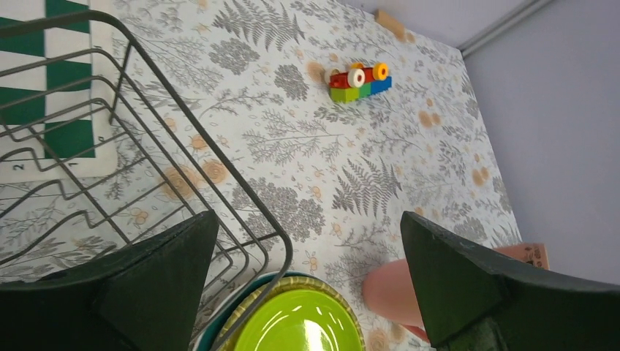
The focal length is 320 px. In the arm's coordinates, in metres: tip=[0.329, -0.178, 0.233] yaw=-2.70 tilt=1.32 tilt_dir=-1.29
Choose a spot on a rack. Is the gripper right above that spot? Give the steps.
Rack: at (82, 221)
Going straight down, the gripper lands at: (193, 267)
Gap right in the picture ≈ -0.103 m
Gap up in the picture ≈ 0.033 m
Picture right, in the arm's axes = (cos(yaw), sin(yaw)) = (cos(-2.70), sin(-2.70)) = (-0.904, -0.427)
Picture up, in the arm's axes = (-sin(yaw), cos(yaw)) = (0.427, -0.904)
Move = gap right · picture right + gap up · picture up = -0.103 · (-0.904, -0.427) + 0.033 · (0.427, -0.904) = (0.107, 0.014) m
Goal = tip + move = (0.329, -0.178) + (0.107, 0.014) = (0.436, -0.164) m
Length of the move = √(0.107² + 0.014²) = 0.108 m
Lined up (within 0.02 m)? 0.108 ≥ 0.02, so no
